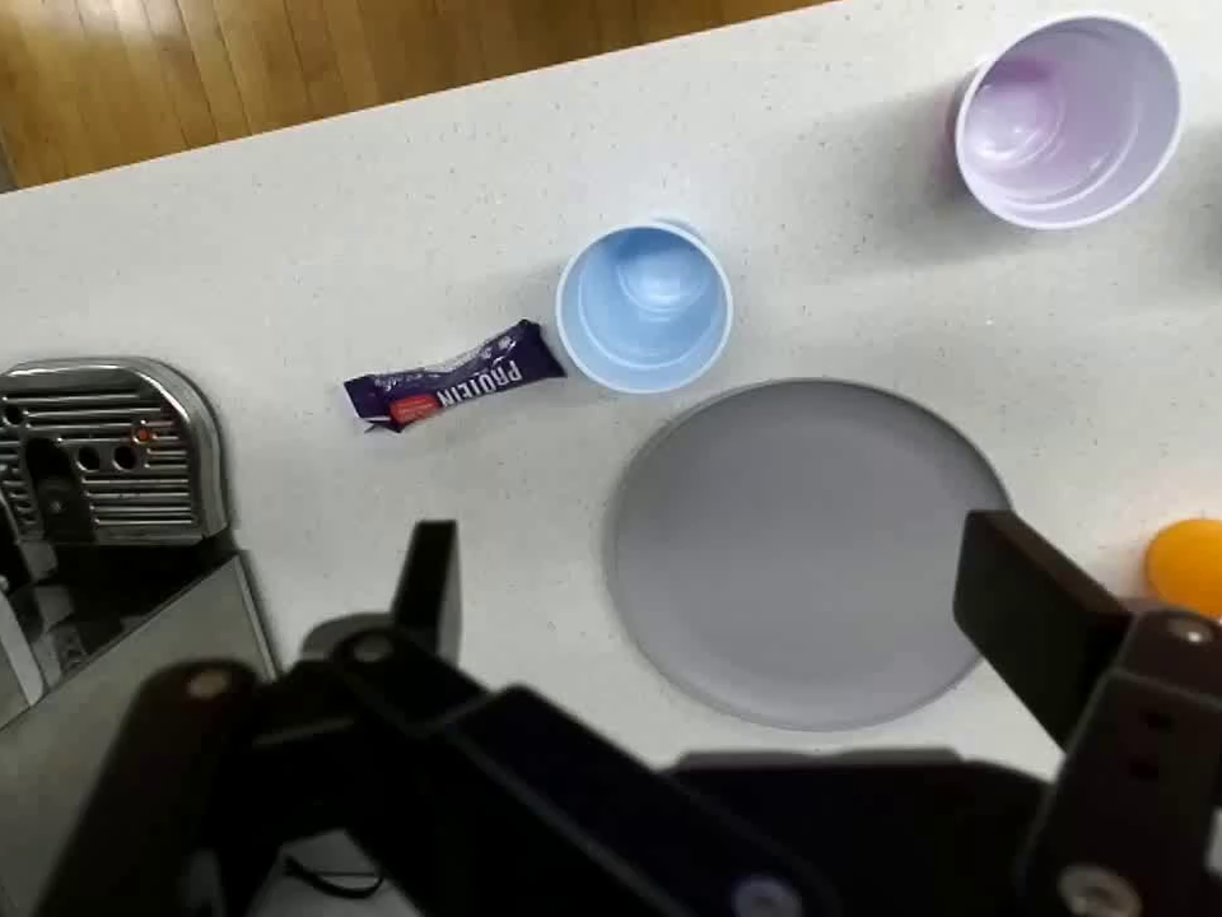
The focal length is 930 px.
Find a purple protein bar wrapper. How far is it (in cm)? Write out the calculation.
Location: (405, 396)
Edge pixels: (355, 411), (547, 347)
Size in pixels = sqrt((547 - 355)**2 + (411 - 347)**2) = 202 px
Real size ~ 14.1 cm
Distance from the camera = focal length * real size / size in pixels = 930 * 14.1 / 202 = 64.9 cm
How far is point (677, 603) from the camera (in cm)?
66.3
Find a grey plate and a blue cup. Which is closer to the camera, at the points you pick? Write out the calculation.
Grey plate: at (801, 492), depth ~ 61.5 cm
Blue cup: at (643, 294), depth ~ 54.5 cm
Depths: 54.5 < 61.5
Closer to the camera: blue cup
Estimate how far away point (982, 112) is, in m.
0.508
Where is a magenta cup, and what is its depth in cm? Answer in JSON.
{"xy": [1067, 129], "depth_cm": 48.9}
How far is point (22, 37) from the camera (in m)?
1.471
